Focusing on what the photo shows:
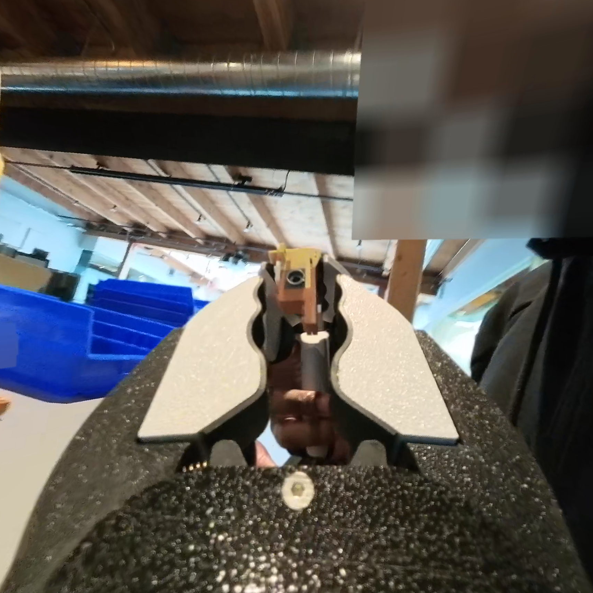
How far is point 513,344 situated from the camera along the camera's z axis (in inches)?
9.66

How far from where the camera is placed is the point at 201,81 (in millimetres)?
2105

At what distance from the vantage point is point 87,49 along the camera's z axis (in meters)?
2.94

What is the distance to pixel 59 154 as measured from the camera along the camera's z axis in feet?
16.20

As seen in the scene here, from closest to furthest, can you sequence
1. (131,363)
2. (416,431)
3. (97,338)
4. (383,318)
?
(416,431)
(383,318)
(131,363)
(97,338)

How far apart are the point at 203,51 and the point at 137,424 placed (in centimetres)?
363.6

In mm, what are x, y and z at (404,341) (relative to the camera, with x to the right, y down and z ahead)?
(34, 14, 87)

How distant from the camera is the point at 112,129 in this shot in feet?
9.72

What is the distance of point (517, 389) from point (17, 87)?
13.986 feet

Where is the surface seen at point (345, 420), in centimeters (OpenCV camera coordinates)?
(1.3, 3.2, 7.0)

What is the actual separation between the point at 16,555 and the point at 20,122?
498.8 centimetres

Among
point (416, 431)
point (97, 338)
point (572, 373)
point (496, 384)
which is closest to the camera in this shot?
point (416, 431)

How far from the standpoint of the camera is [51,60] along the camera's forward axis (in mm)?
2456

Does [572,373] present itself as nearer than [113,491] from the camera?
No

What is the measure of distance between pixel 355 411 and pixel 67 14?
4415mm

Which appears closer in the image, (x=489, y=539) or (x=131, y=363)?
(x=489, y=539)

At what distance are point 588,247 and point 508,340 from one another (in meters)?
0.10

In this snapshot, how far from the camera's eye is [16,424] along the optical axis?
0.23 meters

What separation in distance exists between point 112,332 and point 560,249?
64.9 centimetres

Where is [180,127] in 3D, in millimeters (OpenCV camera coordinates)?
(-1110, -1621, 2738)

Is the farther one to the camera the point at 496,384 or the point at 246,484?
the point at 496,384

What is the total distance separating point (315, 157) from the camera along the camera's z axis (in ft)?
7.88

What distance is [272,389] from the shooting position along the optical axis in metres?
0.23
